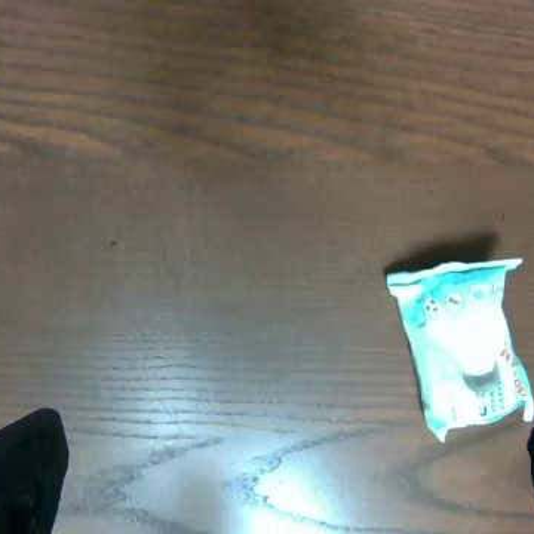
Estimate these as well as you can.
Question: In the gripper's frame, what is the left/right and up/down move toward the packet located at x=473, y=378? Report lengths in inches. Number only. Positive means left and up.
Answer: [-4.7, -5.3]

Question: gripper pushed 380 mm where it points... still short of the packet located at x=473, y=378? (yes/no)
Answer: No

